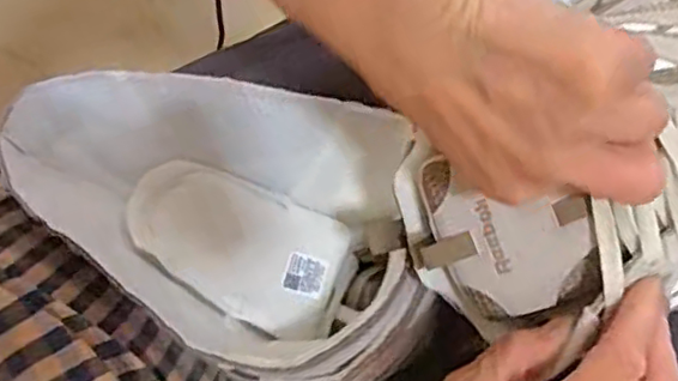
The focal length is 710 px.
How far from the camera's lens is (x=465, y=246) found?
12.48 inches

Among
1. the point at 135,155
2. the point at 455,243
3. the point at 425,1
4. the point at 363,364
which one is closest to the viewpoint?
the point at 425,1

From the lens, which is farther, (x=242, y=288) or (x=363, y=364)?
(x=242, y=288)

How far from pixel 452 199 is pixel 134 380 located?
0.169m

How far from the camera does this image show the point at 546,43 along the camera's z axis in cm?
21.7

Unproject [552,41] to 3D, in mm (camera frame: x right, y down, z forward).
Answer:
(66, -46, 217)

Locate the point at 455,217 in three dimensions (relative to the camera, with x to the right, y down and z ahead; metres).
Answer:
(0.053, 0.012, 0.318)

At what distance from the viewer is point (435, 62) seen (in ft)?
0.750

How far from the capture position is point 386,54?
230 mm

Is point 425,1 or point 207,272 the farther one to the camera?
point 207,272

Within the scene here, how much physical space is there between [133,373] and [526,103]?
0.218 meters

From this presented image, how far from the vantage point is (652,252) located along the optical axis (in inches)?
11.38

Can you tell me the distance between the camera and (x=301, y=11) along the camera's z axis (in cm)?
21.8

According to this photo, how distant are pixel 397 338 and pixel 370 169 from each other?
0.116 meters

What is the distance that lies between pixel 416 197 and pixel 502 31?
0.142 meters

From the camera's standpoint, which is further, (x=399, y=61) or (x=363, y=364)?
(x=363, y=364)

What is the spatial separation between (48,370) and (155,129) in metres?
0.162

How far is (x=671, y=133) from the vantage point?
288mm

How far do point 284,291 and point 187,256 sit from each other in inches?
2.42

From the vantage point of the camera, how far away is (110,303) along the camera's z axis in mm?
359

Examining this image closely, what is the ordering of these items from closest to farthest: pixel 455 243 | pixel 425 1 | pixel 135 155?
1. pixel 425 1
2. pixel 455 243
3. pixel 135 155

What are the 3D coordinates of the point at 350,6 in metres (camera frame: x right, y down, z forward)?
(0.004, -0.057, 0.217)

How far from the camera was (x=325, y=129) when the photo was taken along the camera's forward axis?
0.425 meters
